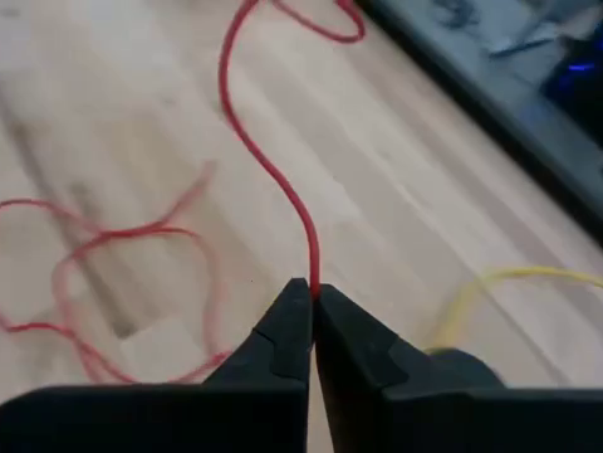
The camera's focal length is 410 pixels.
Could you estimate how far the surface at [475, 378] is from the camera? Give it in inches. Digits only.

8.2

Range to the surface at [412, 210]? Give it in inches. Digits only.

12.1

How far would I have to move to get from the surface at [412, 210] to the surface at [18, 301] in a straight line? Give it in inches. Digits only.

10.0

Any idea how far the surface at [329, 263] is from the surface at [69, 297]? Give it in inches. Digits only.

5.8

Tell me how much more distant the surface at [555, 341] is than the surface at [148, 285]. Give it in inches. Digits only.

3.0

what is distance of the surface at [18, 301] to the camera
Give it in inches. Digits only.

7.3

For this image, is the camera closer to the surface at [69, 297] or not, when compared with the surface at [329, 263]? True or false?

True

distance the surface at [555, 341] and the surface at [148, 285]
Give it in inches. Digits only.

10.6

